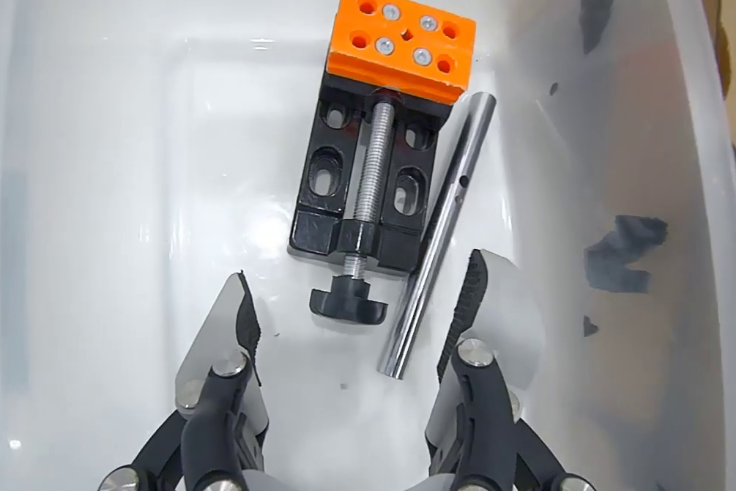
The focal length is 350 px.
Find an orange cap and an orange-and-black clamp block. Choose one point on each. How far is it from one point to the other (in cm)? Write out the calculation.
Orange cap: at (439, 75), depth ~ 13.5 cm
Orange-and-black clamp block: at (398, 67), depth ~ 13.3 cm
Gap in the image plane ~ 1.7 cm
Depth gap = 13.5 - 13.3 = 0.2 cm
Total distance = sqrt(gap in the image plane**2 + depth gap**2) = sqrt(1.7**2 + 0.2**2) = 1.7 cm
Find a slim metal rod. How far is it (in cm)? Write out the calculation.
Position in the image: (436, 239)
Edges: (388, 376), (486, 93)
Apparent size = sqrt((486 - 388)**2 + (376 - 93)**2) = 299 px
Actual size ~ 15.1 cm
Distance from the camera = focal length * actual size / apparent size = 350 * 15.1 / 299 = 17.7 cm
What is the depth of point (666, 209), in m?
0.11
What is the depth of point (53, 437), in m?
0.15
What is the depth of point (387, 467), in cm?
16.6
